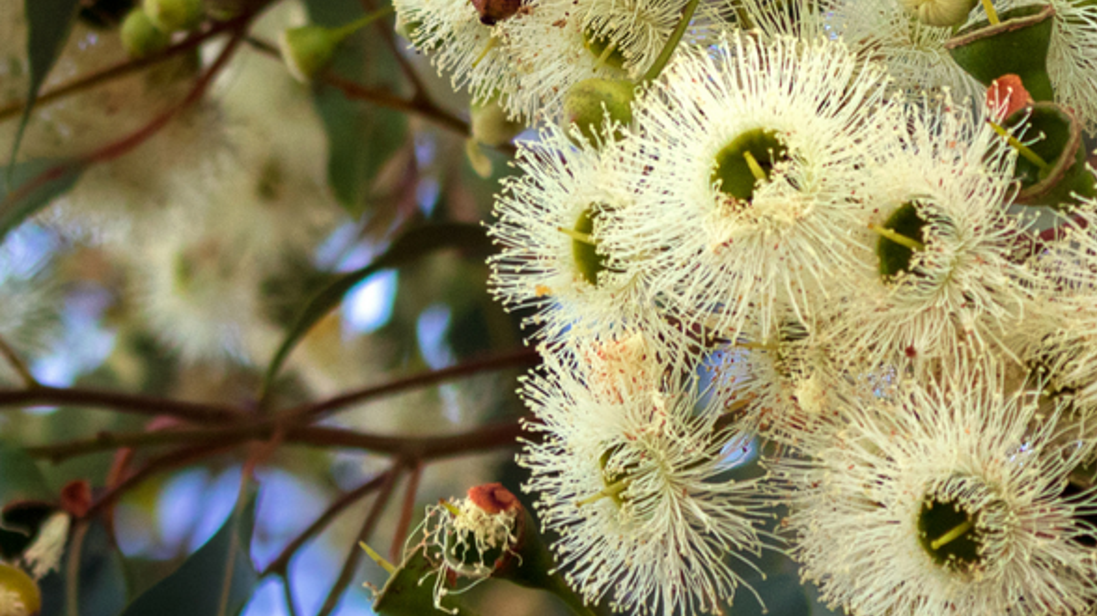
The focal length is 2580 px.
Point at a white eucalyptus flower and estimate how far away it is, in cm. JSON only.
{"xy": [640, 480], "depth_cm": 30.2}
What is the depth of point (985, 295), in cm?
28.0
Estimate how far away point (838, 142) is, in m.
0.287
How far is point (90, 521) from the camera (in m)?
0.428
